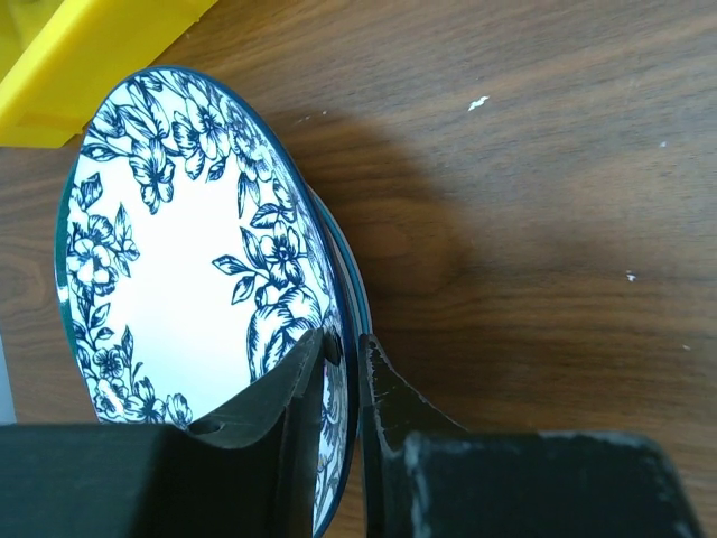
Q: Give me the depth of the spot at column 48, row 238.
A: around 340mm
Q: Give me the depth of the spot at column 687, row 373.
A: around 154mm
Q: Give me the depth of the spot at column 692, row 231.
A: around 147mm
